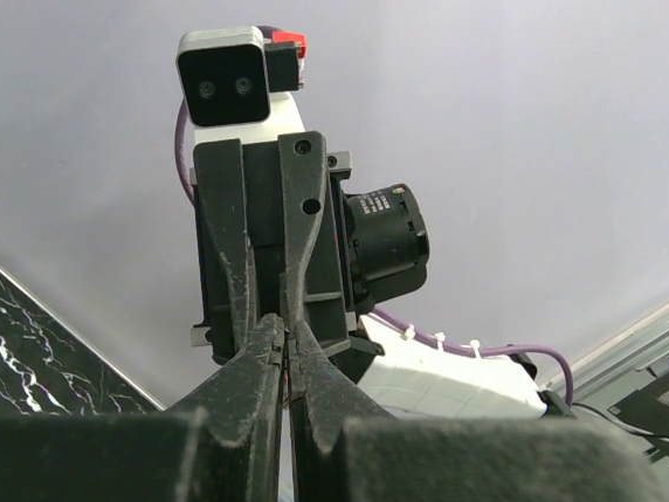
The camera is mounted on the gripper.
point [52, 379] camera distance: 580 millimeters
point [530, 441] ↔ point [176, 397] distance: 799 millimeters
point [471, 112] depth value: 649 millimeters
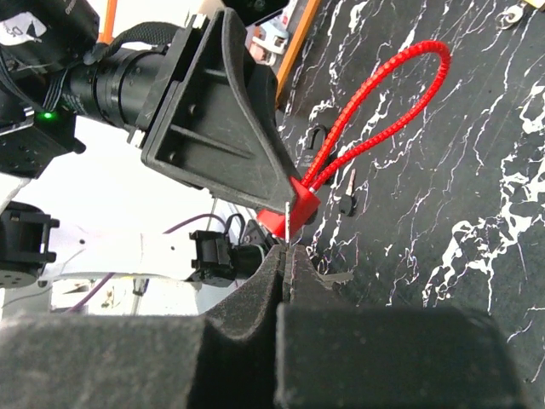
point [199, 103] camera distance: 215 millimeters
point [448, 259] ↔ point [533, 106] distance: 155 millimeters
point [423, 161] depth value: 385 millimeters
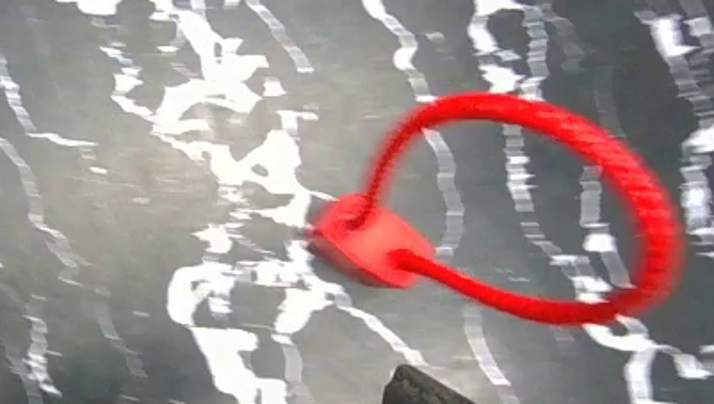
point [408, 248] camera distance: 251 millimeters
point [620, 134] ↔ point [408, 248] distance: 105 millimeters
point [504, 200] depth value: 295 millimeters
